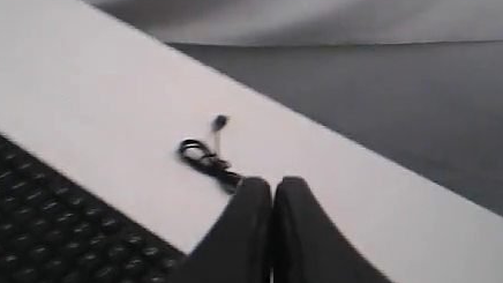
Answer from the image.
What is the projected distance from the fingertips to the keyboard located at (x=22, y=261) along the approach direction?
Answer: 25.6 centimetres
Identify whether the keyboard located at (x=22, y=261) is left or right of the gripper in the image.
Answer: Left
